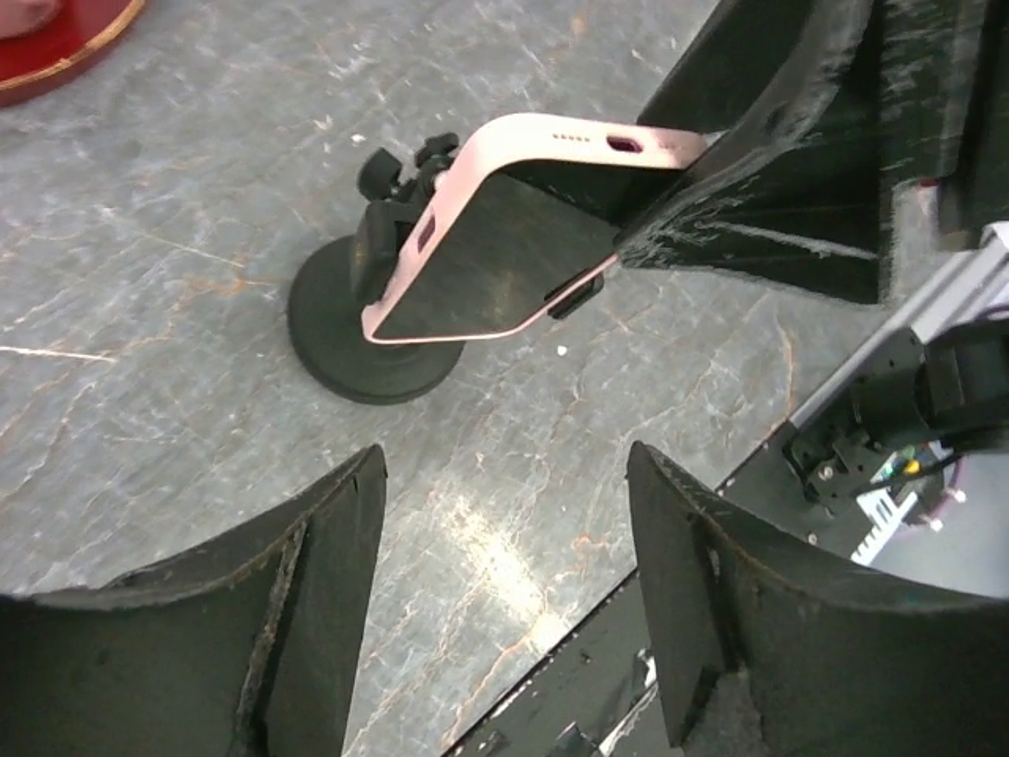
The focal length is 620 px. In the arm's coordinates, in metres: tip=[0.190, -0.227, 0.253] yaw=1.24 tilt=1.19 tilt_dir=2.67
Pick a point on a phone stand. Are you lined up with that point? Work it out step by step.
Phone stand: at (366, 371)
Where the gripper would land if lowered vertically: (379, 521)
Gap right in the image: about -0.014 m
Gap up in the image: about 0.087 m
Image right, in the arm's axes = (cos(yaw), sin(yaw)) = (cos(1.24), sin(1.24)) = (0.325, 0.946)
Image up, in the arm's axes = (-sin(yaw), cos(yaw)) = (-0.946, 0.325)
Move = gap right * image right + gap up * image up = -0.014 * (0.325, 0.946) + 0.087 * (-0.946, 0.325) = (-0.087, 0.015) m
New position = tip + move = (0.190, -0.227) + (-0.087, 0.015) = (0.103, -0.212) m
Length of the move = sqrt((-0.087)^2 + 0.015^2) = 0.088 m
Lined up (within 0.02 m)? 0.088 >= 0.02, so no
